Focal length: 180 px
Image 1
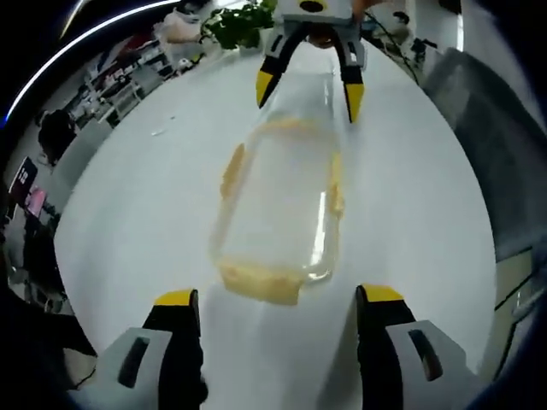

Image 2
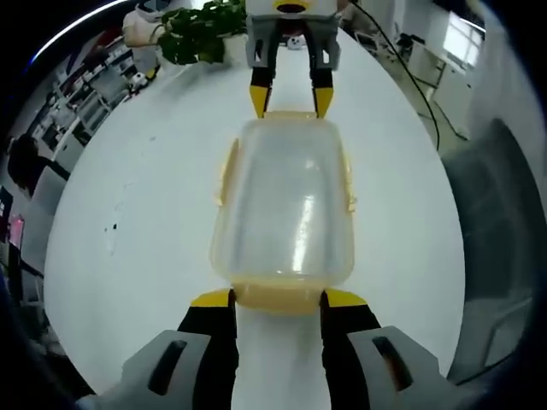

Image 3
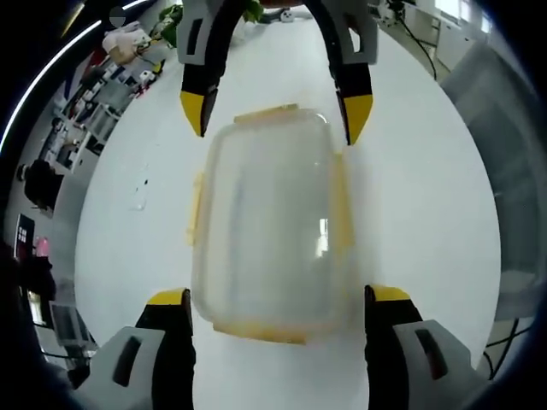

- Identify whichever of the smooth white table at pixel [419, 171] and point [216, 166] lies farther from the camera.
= point [216, 166]
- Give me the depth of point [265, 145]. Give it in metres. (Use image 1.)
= 0.215
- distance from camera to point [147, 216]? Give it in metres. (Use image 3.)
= 0.251
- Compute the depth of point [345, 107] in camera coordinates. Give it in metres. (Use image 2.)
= 0.303
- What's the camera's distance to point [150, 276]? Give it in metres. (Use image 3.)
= 0.212
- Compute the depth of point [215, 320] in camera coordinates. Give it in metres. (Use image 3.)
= 0.170
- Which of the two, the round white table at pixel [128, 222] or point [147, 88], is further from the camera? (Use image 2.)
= point [147, 88]
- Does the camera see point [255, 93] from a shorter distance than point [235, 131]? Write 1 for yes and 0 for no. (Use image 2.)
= 1
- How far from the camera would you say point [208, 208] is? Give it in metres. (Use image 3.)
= 0.219
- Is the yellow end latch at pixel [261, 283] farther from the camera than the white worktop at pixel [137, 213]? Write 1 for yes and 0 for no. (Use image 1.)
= 0
